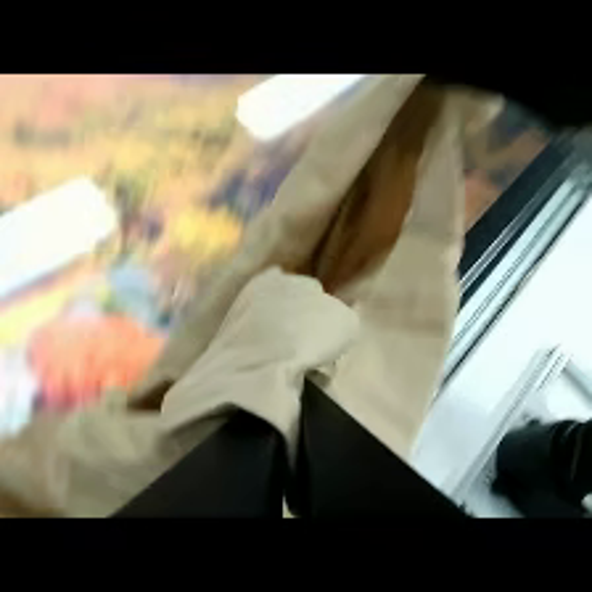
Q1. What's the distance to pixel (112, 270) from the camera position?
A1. About 57.6 cm

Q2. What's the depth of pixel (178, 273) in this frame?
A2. About 60.2 cm

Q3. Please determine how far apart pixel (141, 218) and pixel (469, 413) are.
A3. About 40.2 cm

